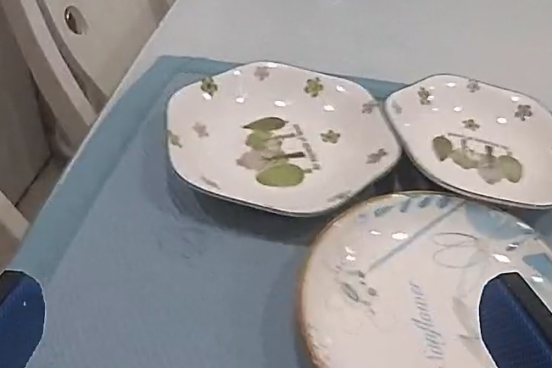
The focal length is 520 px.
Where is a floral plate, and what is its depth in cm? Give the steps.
Position in the image: (265, 136)
Edges: (166, 111), (393, 165)
Size in the image = sqrt((393 - 166)^2 + (165 - 111)^2) = 233 px
Actual size ≈ 18.5 cm
Depth = focal length * actual size / size in the image = 520 * 18.5 / 233 = 41.3 cm
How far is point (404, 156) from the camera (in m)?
0.42
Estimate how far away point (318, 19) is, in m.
0.64
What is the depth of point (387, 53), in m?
0.58
